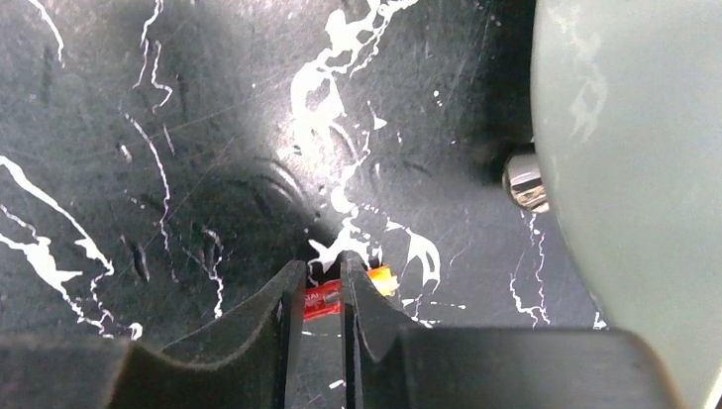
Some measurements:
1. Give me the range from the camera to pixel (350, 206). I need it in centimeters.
15.1 cm
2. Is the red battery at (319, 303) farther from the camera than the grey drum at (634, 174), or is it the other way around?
The red battery
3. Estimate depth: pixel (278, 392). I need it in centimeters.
10.9 cm
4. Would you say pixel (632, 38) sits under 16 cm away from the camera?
Yes
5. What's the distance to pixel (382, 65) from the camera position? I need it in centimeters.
13.7 cm
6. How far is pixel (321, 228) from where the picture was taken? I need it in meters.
0.149 m
